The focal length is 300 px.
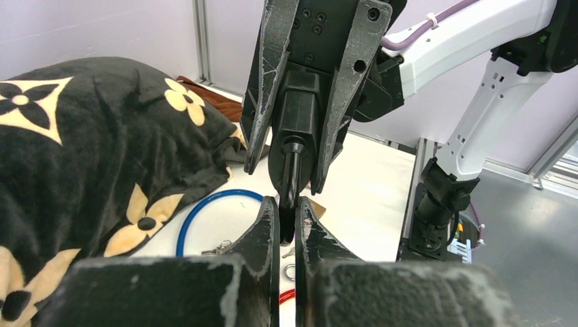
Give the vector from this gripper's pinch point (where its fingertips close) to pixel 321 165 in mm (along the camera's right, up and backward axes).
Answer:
(16, 18, -5)

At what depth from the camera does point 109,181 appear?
17.07 inches

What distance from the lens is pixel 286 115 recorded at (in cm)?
14.5

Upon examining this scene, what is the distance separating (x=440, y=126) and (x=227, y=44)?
26.58 inches

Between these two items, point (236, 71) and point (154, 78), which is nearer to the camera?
point (154, 78)

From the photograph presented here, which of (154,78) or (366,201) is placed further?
(366,201)

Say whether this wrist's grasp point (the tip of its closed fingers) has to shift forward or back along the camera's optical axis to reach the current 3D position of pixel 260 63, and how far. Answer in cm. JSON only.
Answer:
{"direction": "forward", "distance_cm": 2.2}

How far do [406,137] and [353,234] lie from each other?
0.423 m

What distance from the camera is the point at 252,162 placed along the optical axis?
0.156 m

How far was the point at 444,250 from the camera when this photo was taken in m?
0.550

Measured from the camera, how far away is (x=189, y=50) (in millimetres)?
908

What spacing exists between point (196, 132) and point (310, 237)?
533 mm

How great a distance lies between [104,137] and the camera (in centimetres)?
43.8

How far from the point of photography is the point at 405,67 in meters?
0.304

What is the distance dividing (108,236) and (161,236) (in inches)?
3.22

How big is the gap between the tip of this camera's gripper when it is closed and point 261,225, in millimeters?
48

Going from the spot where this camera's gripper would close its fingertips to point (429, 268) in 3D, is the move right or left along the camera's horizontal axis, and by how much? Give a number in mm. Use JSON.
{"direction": "right", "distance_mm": 18}

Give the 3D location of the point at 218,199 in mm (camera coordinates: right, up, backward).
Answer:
(-151, -69, -591)

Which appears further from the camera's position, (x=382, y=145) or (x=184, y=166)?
(x=382, y=145)

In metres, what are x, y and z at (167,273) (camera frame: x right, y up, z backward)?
(-0.015, -0.013, -0.034)

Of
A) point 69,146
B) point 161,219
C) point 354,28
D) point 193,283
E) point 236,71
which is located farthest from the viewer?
point 236,71

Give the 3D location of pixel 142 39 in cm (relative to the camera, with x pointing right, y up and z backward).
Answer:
(-38.2, 31.8, -73.9)

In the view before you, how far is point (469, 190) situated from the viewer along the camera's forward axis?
51.6 centimetres

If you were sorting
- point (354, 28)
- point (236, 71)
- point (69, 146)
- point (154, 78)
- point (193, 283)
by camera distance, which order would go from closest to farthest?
point (193, 283) < point (354, 28) < point (69, 146) < point (154, 78) < point (236, 71)

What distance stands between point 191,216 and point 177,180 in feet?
0.268

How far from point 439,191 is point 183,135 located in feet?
1.567

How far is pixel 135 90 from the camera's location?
0.505 meters
